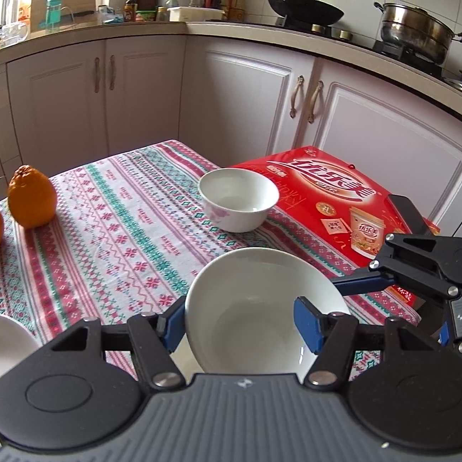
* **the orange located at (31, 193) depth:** 10.5 inches.
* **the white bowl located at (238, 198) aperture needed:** 4.0 inches.
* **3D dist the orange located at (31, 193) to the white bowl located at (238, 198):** 12.2 inches.
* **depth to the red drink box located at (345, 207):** 19.5 inches.
